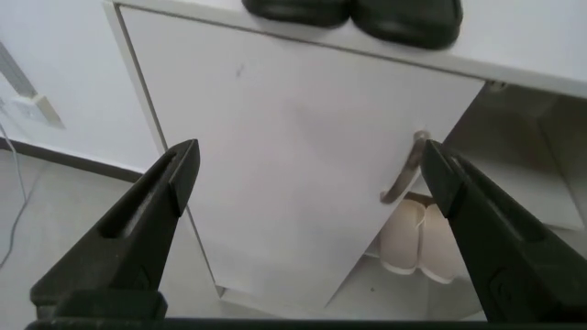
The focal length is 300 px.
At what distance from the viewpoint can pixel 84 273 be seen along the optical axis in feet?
0.21

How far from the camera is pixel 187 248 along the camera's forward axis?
778mm

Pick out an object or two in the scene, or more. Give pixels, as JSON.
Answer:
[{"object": "curved handle", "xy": [402, 176]}]

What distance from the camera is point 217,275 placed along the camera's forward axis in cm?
66.3

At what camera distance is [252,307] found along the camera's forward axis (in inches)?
28.24

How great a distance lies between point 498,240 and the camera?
7.8 cm

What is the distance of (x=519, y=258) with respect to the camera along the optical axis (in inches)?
2.79
